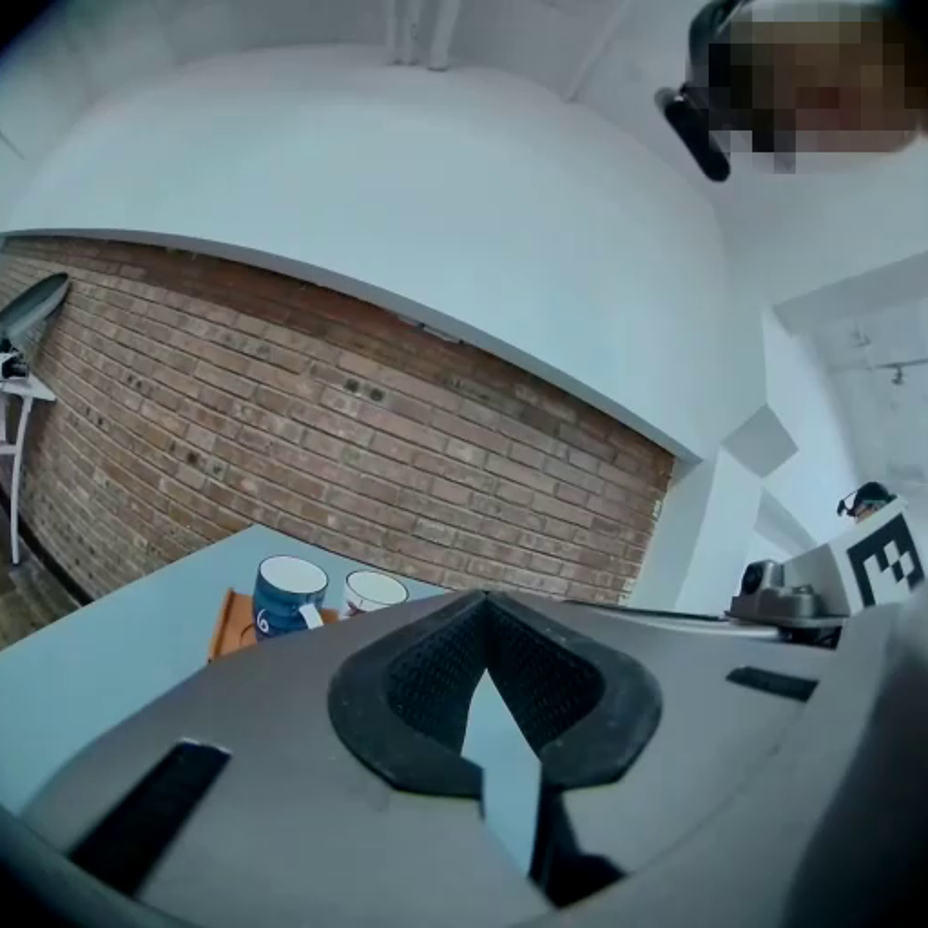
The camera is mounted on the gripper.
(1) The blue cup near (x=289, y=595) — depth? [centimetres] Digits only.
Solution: 21.2
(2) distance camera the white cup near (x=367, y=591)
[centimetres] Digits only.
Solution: 28.4
